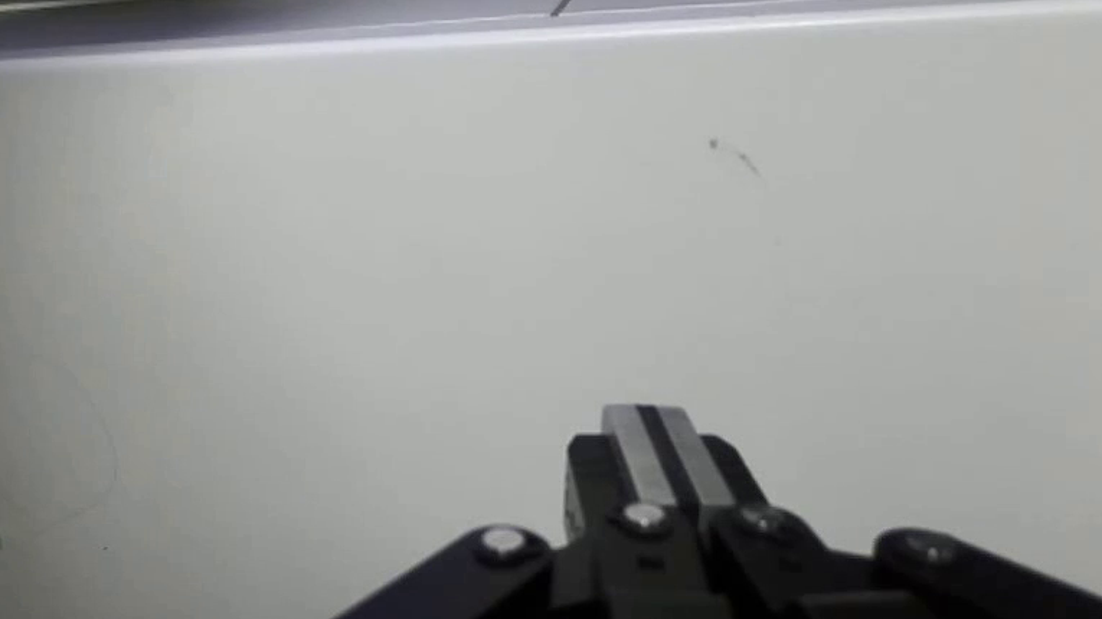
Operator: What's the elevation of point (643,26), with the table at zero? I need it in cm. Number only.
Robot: 0.0
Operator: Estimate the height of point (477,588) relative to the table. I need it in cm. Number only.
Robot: 25.4
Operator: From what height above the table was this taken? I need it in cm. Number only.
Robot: 33.9
